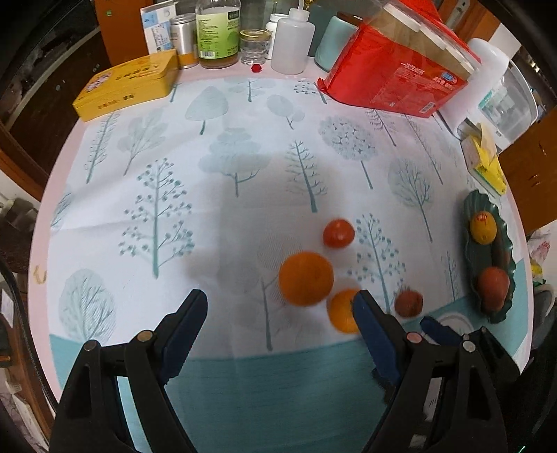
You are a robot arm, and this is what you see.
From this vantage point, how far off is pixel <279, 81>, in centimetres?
28.8 centimetres
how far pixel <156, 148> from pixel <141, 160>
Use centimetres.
2.3 centimetres
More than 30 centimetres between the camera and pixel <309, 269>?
No
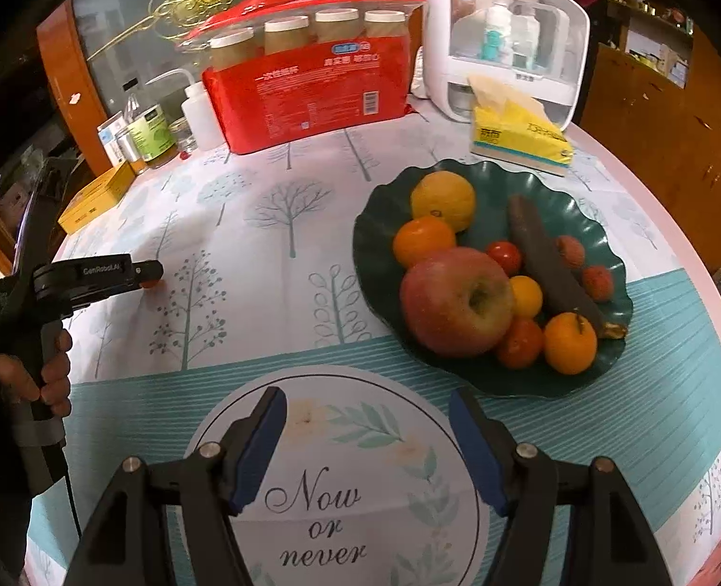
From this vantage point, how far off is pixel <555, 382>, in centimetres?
14.3 centimetres
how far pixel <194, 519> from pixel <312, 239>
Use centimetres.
23.7 centimetres
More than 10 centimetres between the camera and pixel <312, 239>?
Yes
